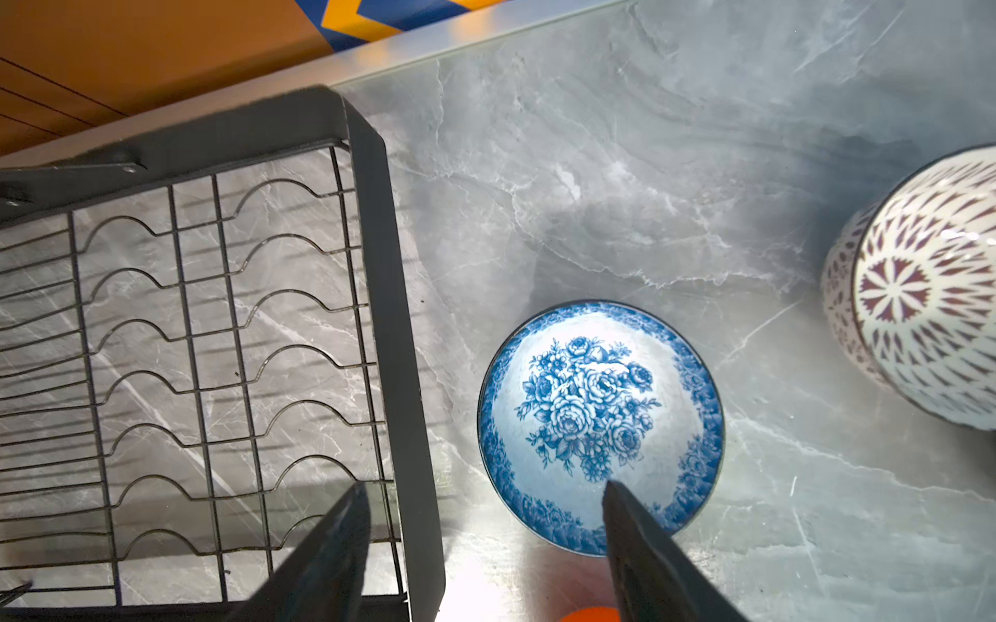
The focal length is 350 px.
Prompt: Could the gripper sweep through the whole left half of the photo and hit the part of the dish rack at <209, 372>?
Response: yes

Prompt: If this photo were printed on thin paper and viewed from the back against a light, which side would the dish rack at <209, 372> be on, right or left?
Response: right

